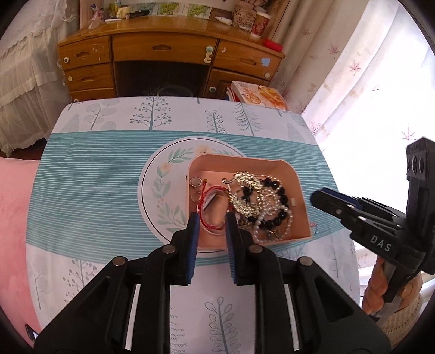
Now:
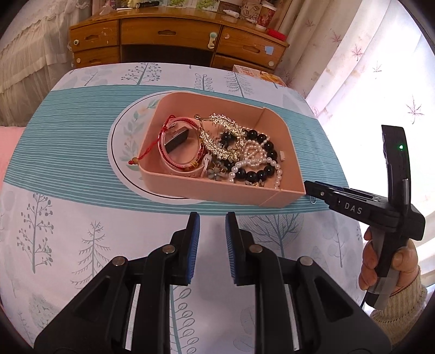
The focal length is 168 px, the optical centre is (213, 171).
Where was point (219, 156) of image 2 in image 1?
[246, 215]
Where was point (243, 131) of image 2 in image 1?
[261, 183]
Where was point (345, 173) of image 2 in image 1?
[342, 188]
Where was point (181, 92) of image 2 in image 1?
[207, 154]
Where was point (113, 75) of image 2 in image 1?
[119, 115]
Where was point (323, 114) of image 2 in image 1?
[321, 132]
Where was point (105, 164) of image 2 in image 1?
[143, 229]
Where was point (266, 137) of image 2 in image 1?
[278, 184]
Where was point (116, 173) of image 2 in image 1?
[158, 237]
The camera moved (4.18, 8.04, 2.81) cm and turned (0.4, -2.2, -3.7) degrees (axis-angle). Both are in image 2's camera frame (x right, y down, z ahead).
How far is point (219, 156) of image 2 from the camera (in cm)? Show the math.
In image 1: (246, 215)
Lens distortion: small
Without the rotation = (246, 215) rotated by (-0.4, 2.2, 3.7) degrees = (250, 219)
Parallax in y = 219 - 156 = 63 px
Pixels from centre = 219 - 171 = 48 px
Depth = (focal length * move down - pixels from centre * move ahead) / parallax = (168 * 8.04 - 48 * 2.81) / 63 = (1350.72 - 134.88) / 63 = 1215.84 / 63 = 19.3 cm
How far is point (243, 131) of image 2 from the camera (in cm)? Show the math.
In image 1: (261, 183)
Lens distortion: small
Without the rotation = (261, 183) rotated by (-0.4, 2.2, 3.7) degrees = (267, 188)
Parallax in y = 188 - 131 = 57 px
Pixels from centre = 188 - 171 = 17 px
Depth = (focal length * move down - pixels from centre * move ahead) / parallax = (168 * 8.04 - 17 * 2.81) / 57 = (1350.72 - 47.77) / 57 = 1302.95 / 57 = 22.9 cm
